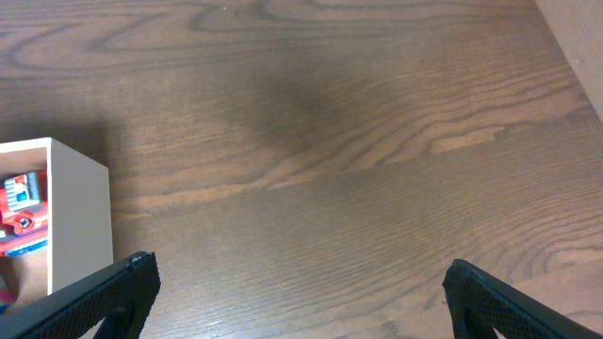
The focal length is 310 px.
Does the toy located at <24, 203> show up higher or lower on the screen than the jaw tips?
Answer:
higher
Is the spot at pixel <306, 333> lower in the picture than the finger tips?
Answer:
yes
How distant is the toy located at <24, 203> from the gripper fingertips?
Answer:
29.9 centimeters
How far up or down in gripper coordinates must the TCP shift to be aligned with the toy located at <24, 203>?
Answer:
down 6.9 centimeters
